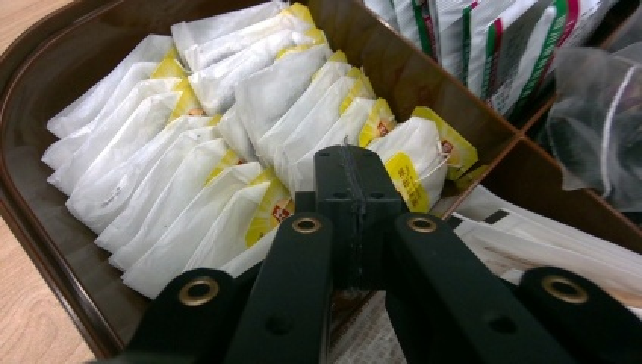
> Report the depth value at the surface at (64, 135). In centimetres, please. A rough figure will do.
11 cm.
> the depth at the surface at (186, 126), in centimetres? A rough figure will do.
I'd say 12 cm.
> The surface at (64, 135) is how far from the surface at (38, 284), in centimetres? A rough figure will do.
About 7 cm apart.
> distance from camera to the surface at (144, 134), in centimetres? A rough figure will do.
Estimated at 12 cm.
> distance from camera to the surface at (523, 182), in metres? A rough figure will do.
Roughly 0.11 m from the viewpoint.
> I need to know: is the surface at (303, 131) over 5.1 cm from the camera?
Yep.
